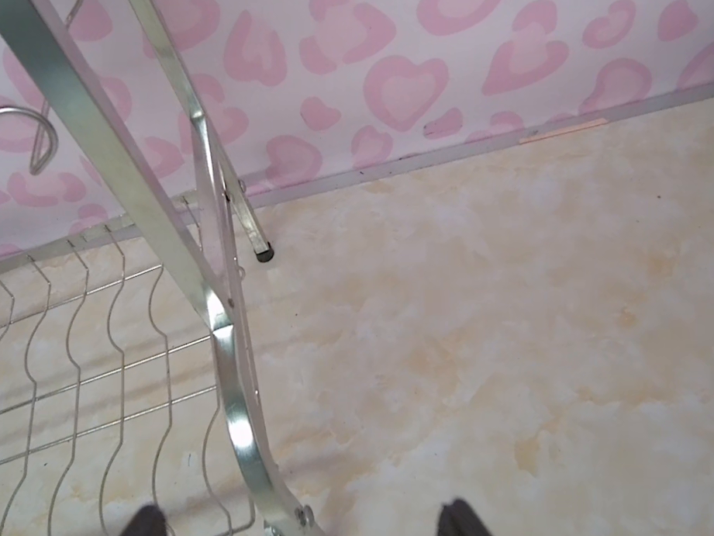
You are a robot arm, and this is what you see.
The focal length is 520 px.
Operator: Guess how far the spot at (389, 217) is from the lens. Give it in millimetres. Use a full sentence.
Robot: From the viewpoint of this photo, the spot at (389, 217) is 455 mm away.
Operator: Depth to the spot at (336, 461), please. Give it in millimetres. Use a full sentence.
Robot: Along the camera's viewing axis, the spot at (336, 461) is 348 mm out.
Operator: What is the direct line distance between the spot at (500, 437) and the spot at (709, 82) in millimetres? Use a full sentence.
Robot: Measured in 3D, the distance from the spot at (500, 437) to the spot at (709, 82) is 375 mm.
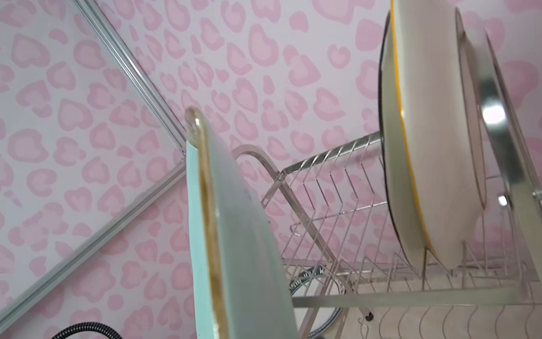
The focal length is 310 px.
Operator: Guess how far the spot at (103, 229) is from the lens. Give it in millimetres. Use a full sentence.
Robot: From the viewpoint of this photo, the spot at (103, 229) is 720 mm away.
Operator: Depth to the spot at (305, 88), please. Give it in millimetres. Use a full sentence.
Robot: Along the camera's viewing axis, the spot at (305, 88) is 580 mm out.
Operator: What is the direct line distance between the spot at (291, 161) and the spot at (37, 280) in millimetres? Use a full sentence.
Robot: Measured in 3D, the distance from the spot at (291, 161) to the spot at (37, 280) is 596 mm.
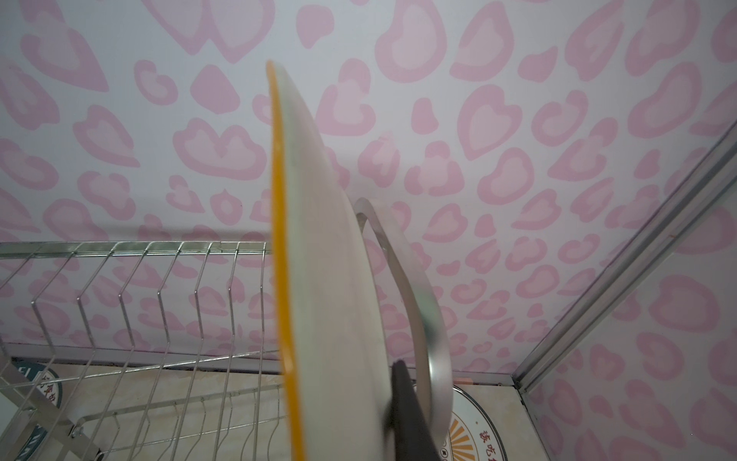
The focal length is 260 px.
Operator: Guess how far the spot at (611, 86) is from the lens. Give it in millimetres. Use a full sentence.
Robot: From the viewpoint of this photo, the spot at (611, 86) is 281 mm away.
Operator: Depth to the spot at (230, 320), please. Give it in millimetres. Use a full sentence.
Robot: Along the camera's viewing axis, the spot at (230, 320) is 449 mm out.
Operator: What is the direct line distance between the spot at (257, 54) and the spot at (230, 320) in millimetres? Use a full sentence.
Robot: Measured in 3D, the distance from the spot at (257, 54) to the spot at (230, 320) is 387 mm.
